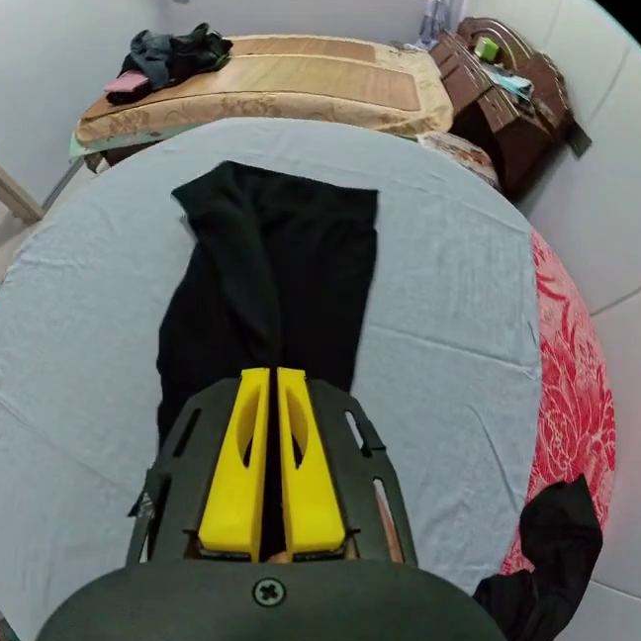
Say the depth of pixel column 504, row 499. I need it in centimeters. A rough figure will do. Looks like 21 cm.
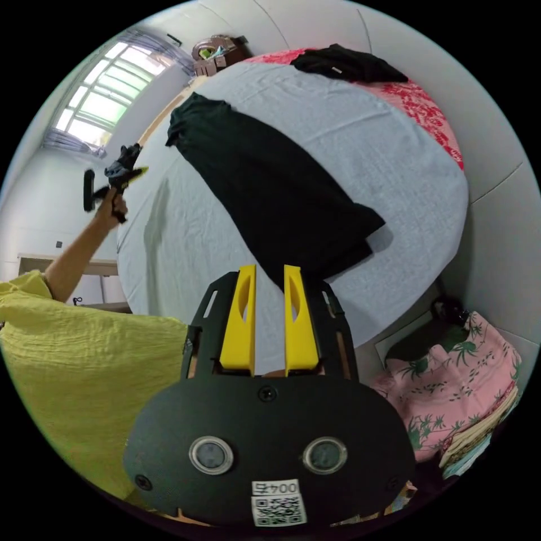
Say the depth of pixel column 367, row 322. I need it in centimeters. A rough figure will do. Looks like 21 cm.
